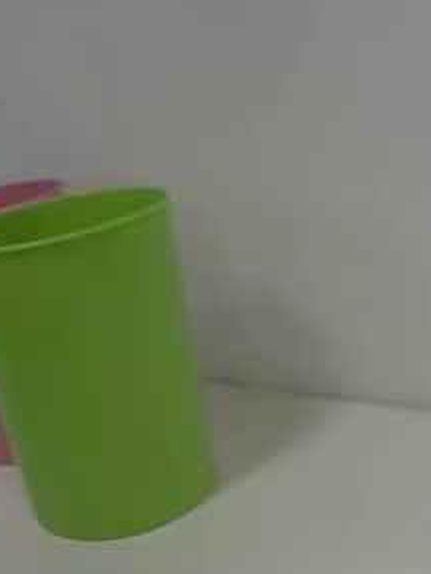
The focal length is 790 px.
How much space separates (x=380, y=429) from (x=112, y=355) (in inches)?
9.10

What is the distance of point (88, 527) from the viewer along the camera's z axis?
527mm

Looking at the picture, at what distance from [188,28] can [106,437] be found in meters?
0.32

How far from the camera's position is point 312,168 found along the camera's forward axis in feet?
1.96

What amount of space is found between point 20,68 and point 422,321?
1.374 feet

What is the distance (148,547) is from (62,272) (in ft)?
0.64

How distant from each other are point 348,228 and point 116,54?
0.24 metres

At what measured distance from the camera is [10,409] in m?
0.51

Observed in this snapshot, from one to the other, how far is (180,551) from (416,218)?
0.28 meters

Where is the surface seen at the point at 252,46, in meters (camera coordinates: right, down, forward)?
(0.026, -0.170, 0.591)

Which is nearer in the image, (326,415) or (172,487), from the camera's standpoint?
(172,487)

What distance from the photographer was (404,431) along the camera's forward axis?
589 millimetres

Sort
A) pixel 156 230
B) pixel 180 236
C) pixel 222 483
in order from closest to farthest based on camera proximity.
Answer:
pixel 156 230 < pixel 222 483 < pixel 180 236

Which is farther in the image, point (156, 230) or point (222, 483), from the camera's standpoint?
point (222, 483)

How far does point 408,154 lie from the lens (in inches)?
21.71

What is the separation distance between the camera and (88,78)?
690mm

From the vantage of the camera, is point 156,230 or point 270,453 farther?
point 270,453

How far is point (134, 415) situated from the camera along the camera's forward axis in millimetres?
504

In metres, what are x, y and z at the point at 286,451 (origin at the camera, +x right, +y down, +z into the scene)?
(0.054, 0.127, 0.597)

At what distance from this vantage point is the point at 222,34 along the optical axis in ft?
1.97

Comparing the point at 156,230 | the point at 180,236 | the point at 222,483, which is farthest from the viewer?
the point at 180,236

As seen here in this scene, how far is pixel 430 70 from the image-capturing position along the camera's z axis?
1.717ft

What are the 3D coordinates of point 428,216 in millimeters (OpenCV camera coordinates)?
(147, -47, 560)
